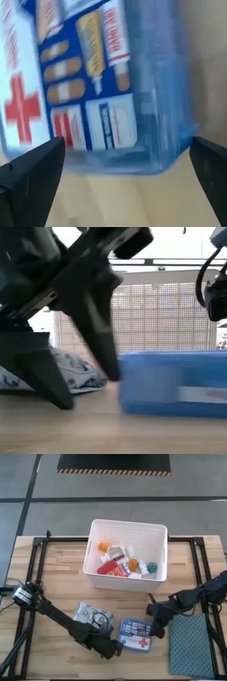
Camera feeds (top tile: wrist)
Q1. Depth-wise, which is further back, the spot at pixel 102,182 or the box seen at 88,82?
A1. The spot at pixel 102,182.

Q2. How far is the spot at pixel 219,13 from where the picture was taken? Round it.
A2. 10 cm.

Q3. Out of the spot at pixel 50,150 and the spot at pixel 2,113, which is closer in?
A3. The spot at pixel 50,150.

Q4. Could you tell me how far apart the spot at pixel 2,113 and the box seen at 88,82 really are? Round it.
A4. 8 cm.

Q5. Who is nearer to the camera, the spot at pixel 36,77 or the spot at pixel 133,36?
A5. The spot at pixel 133,36.

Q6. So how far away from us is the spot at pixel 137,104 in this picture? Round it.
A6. 9 cm.

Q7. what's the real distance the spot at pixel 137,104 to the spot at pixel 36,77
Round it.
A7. 7 cm.

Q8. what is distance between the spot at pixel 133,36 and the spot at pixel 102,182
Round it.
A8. 11 cm.

